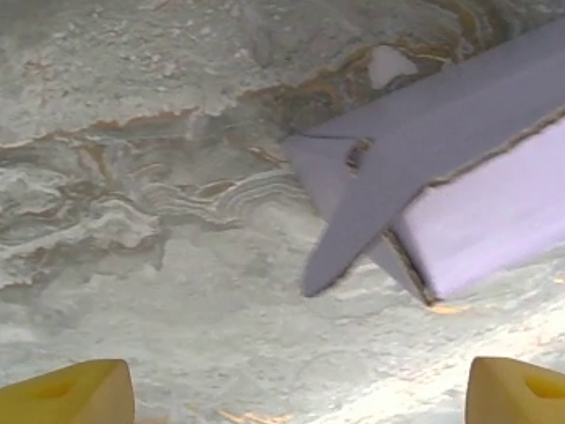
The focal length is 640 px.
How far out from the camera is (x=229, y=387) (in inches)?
11.43

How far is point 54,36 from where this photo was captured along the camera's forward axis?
0.268 m

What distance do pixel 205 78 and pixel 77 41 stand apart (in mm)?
57

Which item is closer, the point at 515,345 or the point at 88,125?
the point at 88,125

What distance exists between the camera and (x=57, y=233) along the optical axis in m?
0.277

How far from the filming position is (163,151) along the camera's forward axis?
27.7 centimetres

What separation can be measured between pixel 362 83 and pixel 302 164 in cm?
4.9

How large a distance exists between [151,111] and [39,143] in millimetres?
50

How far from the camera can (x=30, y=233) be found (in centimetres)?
27.6

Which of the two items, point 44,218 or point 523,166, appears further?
point 44,218

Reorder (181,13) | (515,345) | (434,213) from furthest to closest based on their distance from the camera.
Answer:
(515,345) > (181,13) > (434,213)

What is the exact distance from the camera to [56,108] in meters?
0.271

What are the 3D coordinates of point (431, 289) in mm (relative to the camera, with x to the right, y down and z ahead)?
(33, 17, 144)

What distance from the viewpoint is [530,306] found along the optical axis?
0.976 feet

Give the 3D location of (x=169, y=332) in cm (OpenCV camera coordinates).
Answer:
(-5.0, 5.2, 28.6)

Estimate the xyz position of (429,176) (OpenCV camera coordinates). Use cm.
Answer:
(3.1, -0.8, 13.4)

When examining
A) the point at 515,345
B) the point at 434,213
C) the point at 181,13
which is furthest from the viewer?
the point at 515,345

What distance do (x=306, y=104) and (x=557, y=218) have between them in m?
0.154

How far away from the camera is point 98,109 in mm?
273

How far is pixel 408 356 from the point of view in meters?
0.295

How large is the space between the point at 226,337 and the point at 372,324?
2.59 inches

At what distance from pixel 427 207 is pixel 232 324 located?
168 mm

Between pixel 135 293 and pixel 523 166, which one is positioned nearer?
pixel 523 166
